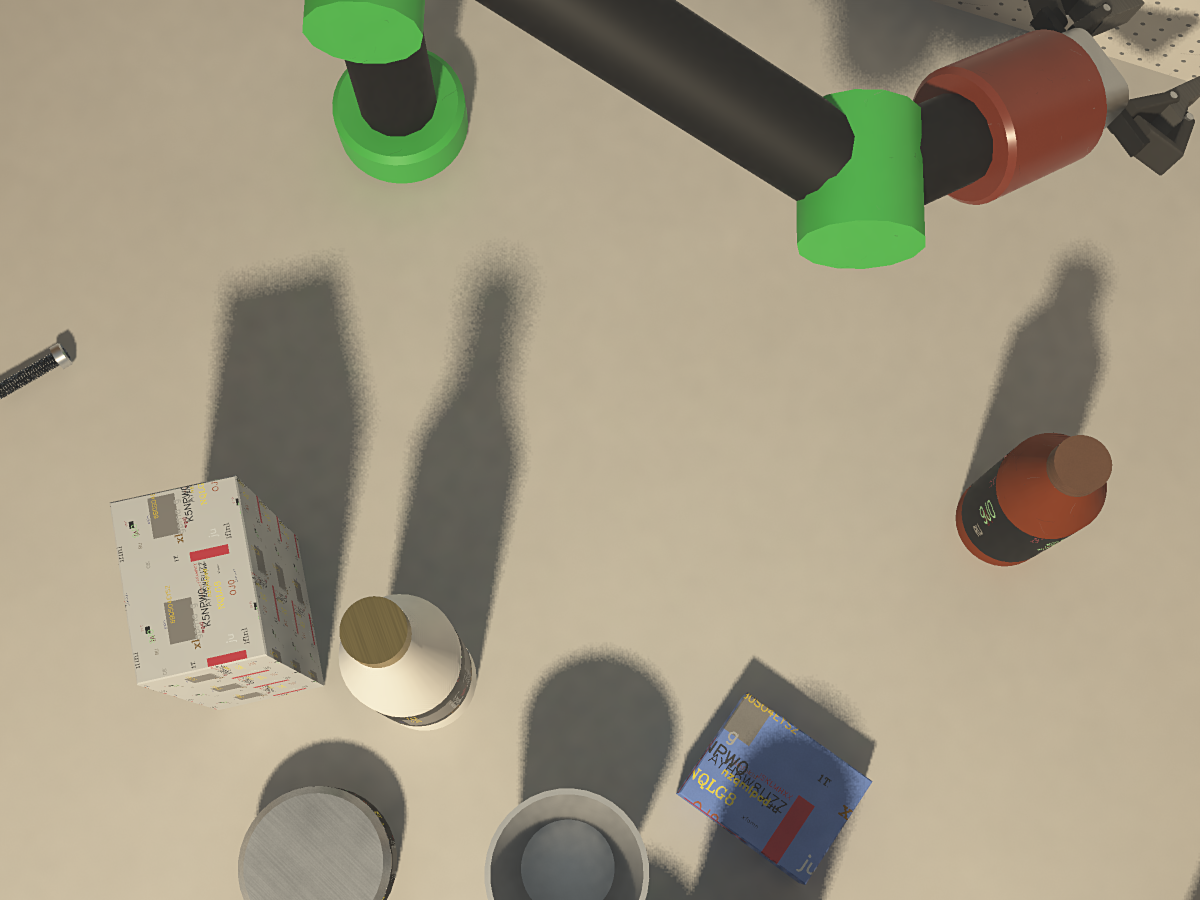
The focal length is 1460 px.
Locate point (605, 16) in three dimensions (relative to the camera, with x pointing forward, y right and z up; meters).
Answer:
(0.664, 0.002, 0.197)

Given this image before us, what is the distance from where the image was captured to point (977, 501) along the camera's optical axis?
846 millimetres

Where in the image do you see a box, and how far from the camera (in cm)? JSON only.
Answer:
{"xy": [214, 596], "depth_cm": 71.0}

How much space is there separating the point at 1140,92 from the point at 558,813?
602mm

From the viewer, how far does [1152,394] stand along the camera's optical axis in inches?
36.10

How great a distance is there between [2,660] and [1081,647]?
644 mm

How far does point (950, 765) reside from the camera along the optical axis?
85.9 cm

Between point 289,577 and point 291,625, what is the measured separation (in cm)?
3.8

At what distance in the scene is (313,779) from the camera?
851mm

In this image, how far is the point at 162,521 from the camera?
719mm

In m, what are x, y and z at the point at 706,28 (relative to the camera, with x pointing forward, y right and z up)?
(0.685, 0.050, 0.198)

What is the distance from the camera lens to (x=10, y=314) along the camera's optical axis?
91.8 cm

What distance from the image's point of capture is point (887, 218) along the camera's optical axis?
27.50 inches

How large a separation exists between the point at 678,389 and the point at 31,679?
1.395 ft

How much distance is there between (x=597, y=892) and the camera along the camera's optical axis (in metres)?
0.834

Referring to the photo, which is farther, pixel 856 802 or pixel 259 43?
pixel 259 43

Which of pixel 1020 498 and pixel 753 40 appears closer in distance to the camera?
pixel 1020 498

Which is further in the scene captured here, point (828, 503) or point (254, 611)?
point (828, 503)
